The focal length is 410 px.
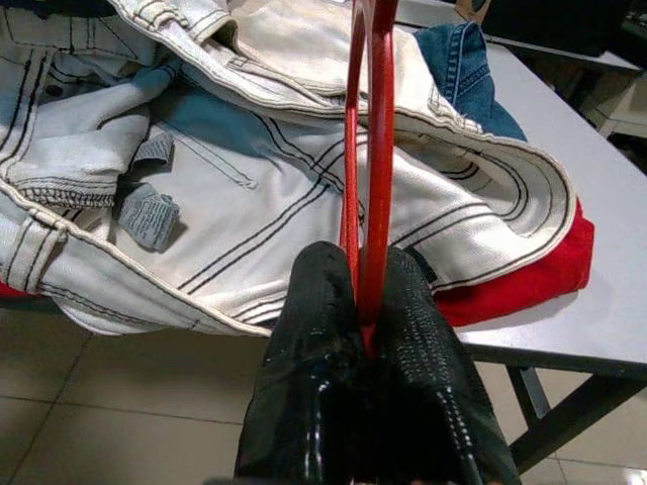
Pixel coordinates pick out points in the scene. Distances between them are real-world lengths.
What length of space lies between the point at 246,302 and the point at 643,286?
260 millimetres

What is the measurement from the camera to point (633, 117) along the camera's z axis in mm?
922

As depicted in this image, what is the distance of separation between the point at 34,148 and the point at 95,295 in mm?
101

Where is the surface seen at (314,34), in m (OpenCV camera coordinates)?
(-0.005, -0.153, 0.306)

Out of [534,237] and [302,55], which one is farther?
[302,55]

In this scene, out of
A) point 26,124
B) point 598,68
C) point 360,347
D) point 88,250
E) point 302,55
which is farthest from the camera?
point 598,68

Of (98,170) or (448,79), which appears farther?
(448,79)

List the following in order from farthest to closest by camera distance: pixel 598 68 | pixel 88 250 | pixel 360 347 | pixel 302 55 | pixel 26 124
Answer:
pixel 598 68 → pixel 302 55 → pixel 26 124 → pixel 88 250 → pixel 360 347

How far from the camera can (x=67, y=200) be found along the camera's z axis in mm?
173

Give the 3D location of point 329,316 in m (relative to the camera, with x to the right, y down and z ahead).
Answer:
(0.001, 0.012, 0.062)

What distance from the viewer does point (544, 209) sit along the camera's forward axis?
20.7 centimetres

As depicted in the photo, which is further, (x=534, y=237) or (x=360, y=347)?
(x=534, y=237)

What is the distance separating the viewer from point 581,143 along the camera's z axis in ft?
1.497

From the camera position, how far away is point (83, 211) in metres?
0.184

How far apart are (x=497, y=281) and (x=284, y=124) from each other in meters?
0.142

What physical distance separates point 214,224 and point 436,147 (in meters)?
0.131

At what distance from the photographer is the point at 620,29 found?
0.853 m

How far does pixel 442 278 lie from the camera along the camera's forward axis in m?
0.196

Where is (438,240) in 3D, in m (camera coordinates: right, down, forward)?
(0.054, 0.001, 0.189)

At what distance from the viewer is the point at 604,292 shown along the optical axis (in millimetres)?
257

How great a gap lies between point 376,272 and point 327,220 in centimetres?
15.4

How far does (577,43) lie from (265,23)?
0.808 m

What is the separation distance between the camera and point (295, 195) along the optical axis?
0.223m
